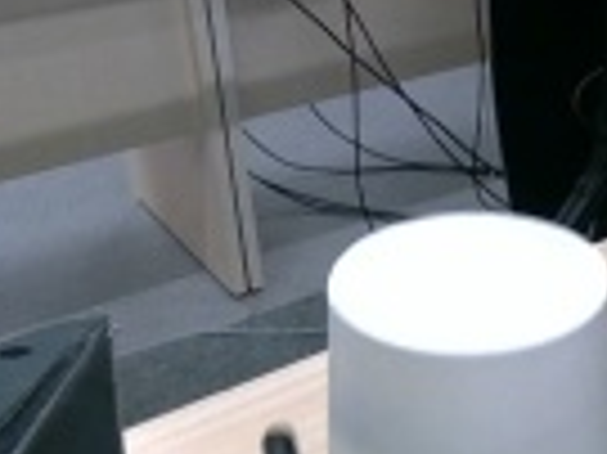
Check if the top white cup at (469,433) is closer to camera than the point at (227,92). (Y/N)
=> Y
Find the real distance, not the image one, between the point at (15,213) and the top white cup at (469,433).
=> roughly 214 centimetres
Where along the depth axis is the point at (15,213), counting from the camera?
=> roughly 221 centimetres
What depth would a depth sensor at the camera report for the point at (254,357)?
=> roughly 161 centimetres
